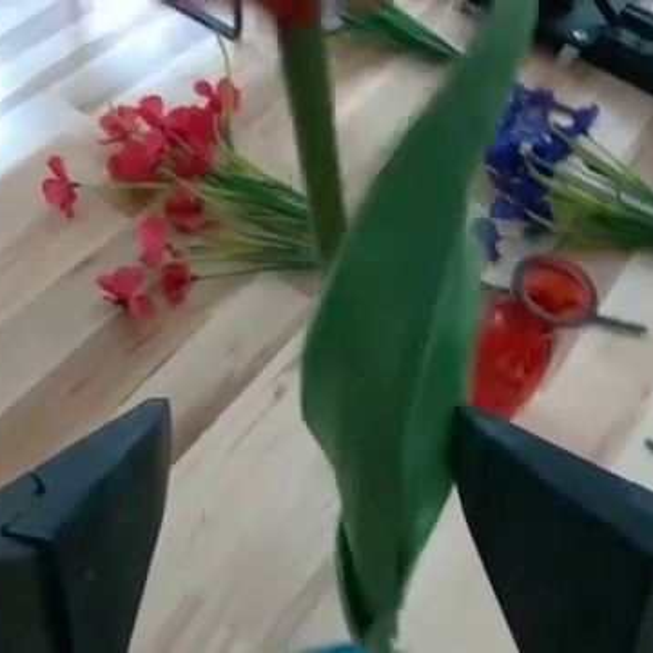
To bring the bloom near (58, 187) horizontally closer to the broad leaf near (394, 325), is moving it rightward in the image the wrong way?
No.
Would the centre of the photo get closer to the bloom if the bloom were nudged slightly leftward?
No.
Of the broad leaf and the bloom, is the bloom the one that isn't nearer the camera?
Yes.
